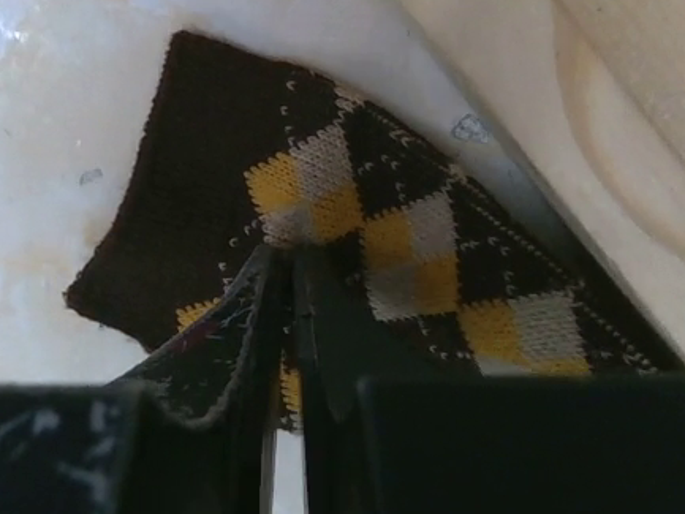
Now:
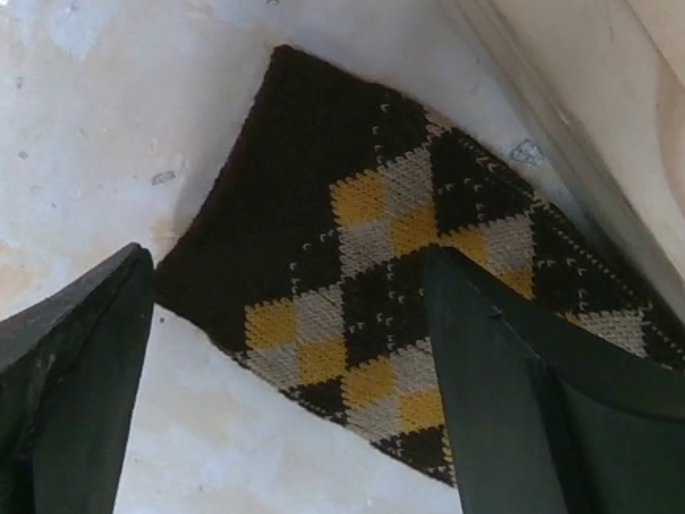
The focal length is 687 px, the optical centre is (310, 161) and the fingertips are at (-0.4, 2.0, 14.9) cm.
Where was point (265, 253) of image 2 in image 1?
[188, 254]
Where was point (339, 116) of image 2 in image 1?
[244, 99]
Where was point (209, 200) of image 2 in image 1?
[125, 201]
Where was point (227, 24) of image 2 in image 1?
[142, 11]
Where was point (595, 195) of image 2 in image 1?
[528, 167]
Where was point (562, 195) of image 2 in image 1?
[511, 171]
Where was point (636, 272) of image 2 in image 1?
[583, 248]
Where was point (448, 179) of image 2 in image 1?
[366, 158]
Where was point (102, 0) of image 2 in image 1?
out of view
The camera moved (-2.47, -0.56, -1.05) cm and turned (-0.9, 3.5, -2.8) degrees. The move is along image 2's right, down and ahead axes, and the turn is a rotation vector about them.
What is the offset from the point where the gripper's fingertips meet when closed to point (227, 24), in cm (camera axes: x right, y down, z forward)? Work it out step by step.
Same point in image 1: (142, 11)
Lens distortion: small
Without the rotation = (142, 11) rotated by (0.9, -3.5, 2.8) degrees = (104, -12)
Shift in x = 104 − 227 = -123 px
Pixels from centre = 104 − 310 = -206 px
Depth = (focal length × move right − pixels from centre × move ahead) / shift = (687 × (-2.47) − (-206) × (-1.05)) / (-123) = (-1696.89 − 216.3) / (-123) = -1913.19 / (-123) = 15.6 cm
Right of the camera = (x − centre x) × depth / focal length = (227 − 310) × 15.6 / 687 = -1.9 cm
Down from the camera = (y − centre y) × depth / focal length = (24 − 161) × 15.6 / 687 = -3.1 cm
Offset = (right, down, depth) − fingertips = (-1.9, -3.1, 15.6) − (-0.4, 2.0, 14.9) = (-1.5, -5.1, 0.7) cm
Is that point where the fingertips would close? no
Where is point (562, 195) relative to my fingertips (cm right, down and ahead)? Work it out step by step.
Same point in image 1: (511, 171)
Lens distortion: small
Without the rotation = (511, 171) rotated by (0.9, -3.5, 2.8) degrees = (466, 169)
Shift in x = 466 − 562 = -96 px
Pixels from centre = 466 − 310 = 156 px
Depth = (focal length × move right − pixels from centre × move ahead) / shift = (687 × (-2.47) − 156 × (-1.05)) / (-96) = (-1696.89 − (-163.8)) / (-96) = -1533.09 / (-96) = 16.0 cm
Right of the camera = (x − centre x) × depth / focal length = (562 − 310) × 16.0 / 687 = 5.9 cm
Down from the camera = (y − centre y) × depth / focal length = (195 − 161) × 16.0 / 687 = 0.8 cm
Offset = (right, down, depth) − fingertips = (5.9, 0.8, 16.0) − (-0.4, 2.0, 14.9) = (6.3, -1.2, 1.1) cm
Is that point where the fingertips would close? no
